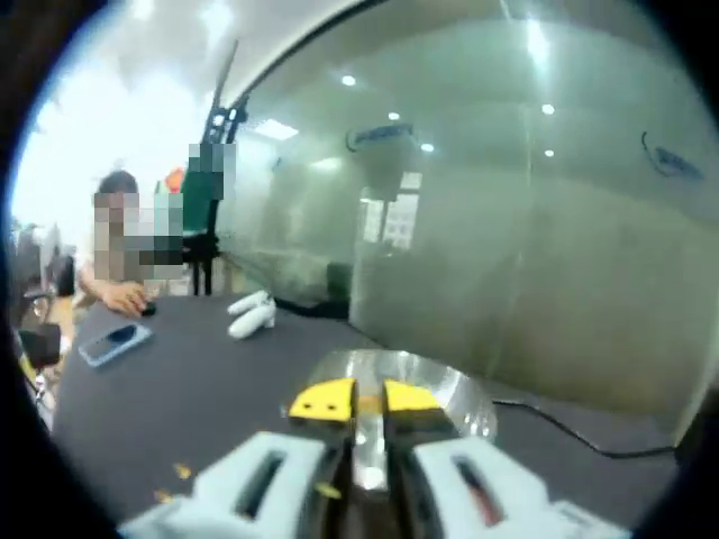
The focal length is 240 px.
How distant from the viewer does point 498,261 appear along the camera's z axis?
0.413m

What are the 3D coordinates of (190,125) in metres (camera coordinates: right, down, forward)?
(-2.182, -1.800, 1.848)

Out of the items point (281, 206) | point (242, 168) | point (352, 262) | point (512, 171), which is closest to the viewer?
point (512, 171)

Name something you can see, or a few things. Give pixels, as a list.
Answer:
- dark cable [564, 429]

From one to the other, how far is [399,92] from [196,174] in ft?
2.236

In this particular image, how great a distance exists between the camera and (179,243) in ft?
1.971

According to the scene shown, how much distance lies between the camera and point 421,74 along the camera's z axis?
48.0cm

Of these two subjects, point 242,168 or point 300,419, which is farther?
point 242,168

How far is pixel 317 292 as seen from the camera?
2.549 feet

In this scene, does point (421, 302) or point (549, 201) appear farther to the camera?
point (421, 302)

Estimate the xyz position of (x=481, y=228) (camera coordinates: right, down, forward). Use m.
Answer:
(0.228, -0.087, 0.434)

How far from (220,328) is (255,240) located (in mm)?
785

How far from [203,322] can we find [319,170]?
61.1cm

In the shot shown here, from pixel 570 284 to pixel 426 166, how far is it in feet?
1.327

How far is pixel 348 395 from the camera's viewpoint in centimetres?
8.7

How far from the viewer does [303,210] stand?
0.827 m

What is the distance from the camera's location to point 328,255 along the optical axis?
2.429ft

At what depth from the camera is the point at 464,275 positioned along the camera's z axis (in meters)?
0.462
